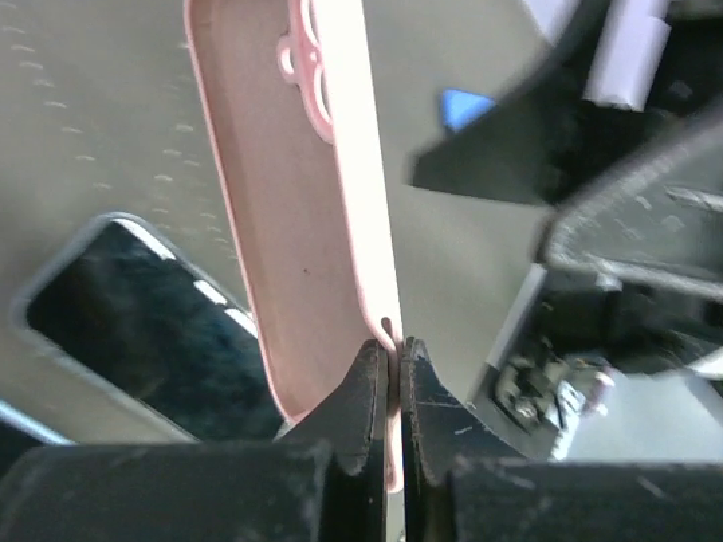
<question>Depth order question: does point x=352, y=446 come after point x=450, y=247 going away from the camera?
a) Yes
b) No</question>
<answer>b) No</answer>
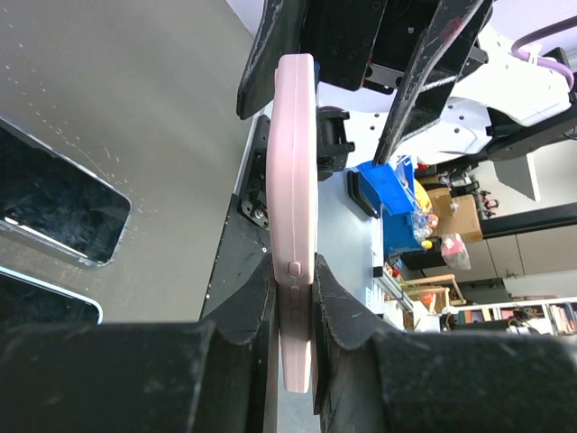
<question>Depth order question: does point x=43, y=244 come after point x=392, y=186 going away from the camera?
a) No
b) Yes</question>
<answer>a) No</answer>
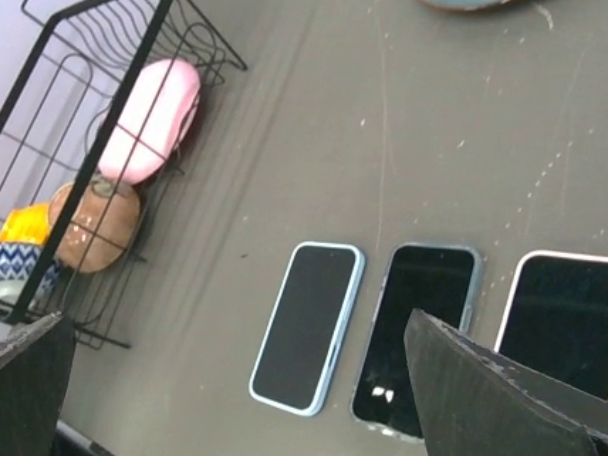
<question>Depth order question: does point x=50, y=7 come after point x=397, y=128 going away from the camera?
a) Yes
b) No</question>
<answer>a) Yes</answer>
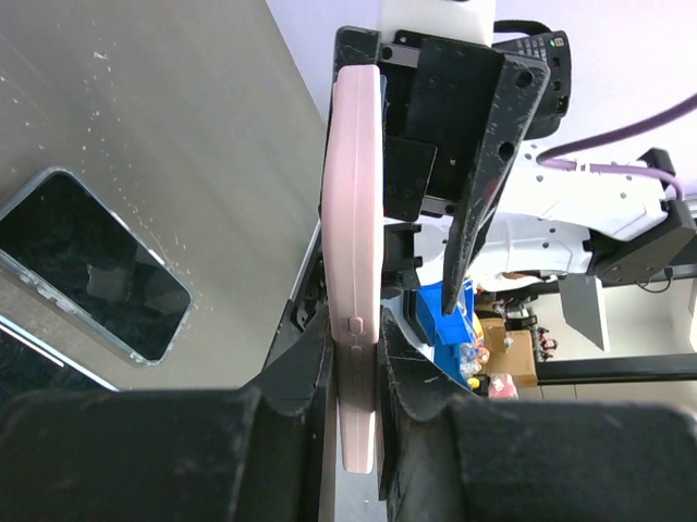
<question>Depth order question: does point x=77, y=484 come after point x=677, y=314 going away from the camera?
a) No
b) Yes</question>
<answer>a) No</answer>
